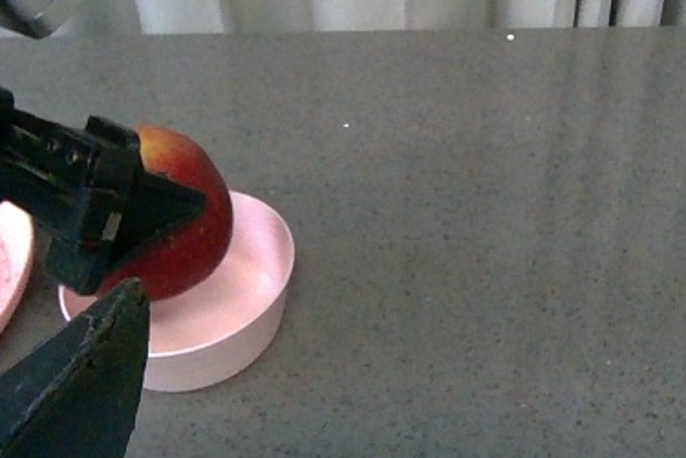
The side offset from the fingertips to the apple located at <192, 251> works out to 10.5 cm left.
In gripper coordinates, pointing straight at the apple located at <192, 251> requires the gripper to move down.
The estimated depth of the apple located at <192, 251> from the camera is 35.4 cm.
